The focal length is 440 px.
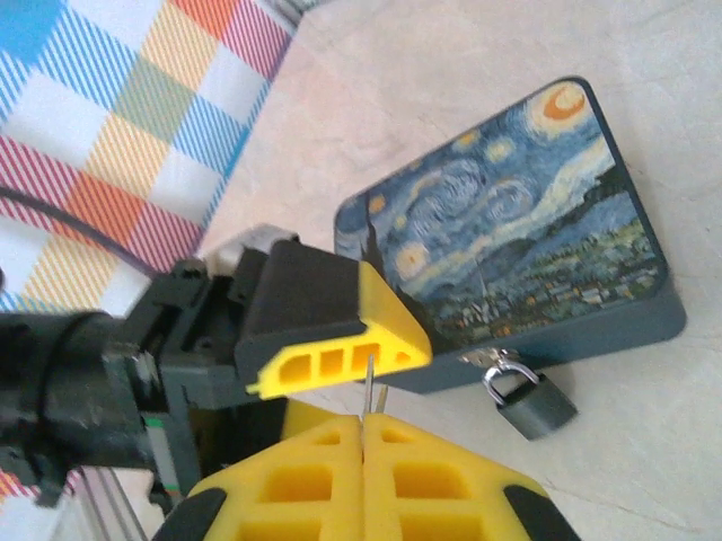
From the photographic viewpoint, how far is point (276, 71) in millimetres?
729

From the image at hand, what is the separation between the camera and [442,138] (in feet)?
1.242

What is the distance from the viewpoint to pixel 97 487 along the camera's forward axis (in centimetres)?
58.6

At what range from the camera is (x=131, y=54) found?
0.586 m

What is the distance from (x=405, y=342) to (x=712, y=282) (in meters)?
0.180

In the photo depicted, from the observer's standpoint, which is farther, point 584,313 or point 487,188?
point 487,188

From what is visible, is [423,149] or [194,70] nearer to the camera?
[423,149]

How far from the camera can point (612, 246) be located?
0.604 feet

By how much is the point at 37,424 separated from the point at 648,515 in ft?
0.840

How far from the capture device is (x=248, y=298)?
0.146 m

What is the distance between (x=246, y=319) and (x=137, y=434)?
0.188 feet

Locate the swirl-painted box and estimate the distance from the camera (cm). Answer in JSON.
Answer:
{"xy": [513, 254], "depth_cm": 21.3}

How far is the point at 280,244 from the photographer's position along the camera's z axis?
0.166 m

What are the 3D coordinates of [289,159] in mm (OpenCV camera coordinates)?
(-81, -138, 544)

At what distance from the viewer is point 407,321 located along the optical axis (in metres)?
0.155

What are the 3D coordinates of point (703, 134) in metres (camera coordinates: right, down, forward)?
(0.193, -0.076, 0.244)

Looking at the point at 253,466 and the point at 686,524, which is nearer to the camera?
the point at 253,466

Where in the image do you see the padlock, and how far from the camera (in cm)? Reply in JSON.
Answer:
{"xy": [533, 402], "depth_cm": 23.1}

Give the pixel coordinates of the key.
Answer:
[369, 390]

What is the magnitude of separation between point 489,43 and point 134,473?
0.607 metres
